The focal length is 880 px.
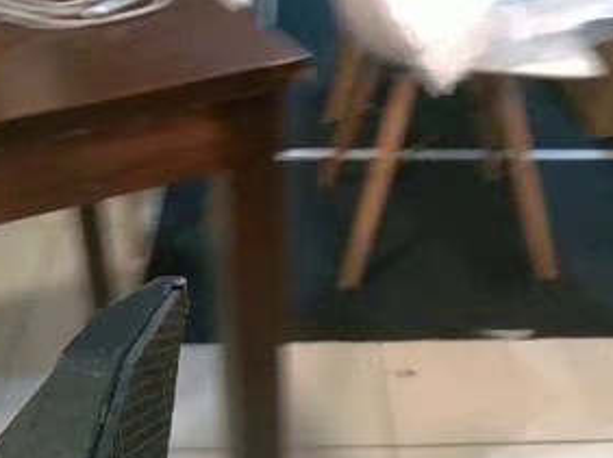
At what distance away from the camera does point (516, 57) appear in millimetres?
1173

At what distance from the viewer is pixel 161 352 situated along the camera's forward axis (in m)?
0.095

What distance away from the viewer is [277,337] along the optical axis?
0.641 metres

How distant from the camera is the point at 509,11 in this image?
1.170 m

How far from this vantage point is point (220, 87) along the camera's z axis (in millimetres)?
510

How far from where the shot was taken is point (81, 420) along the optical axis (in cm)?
7.4

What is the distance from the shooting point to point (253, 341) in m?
0.635
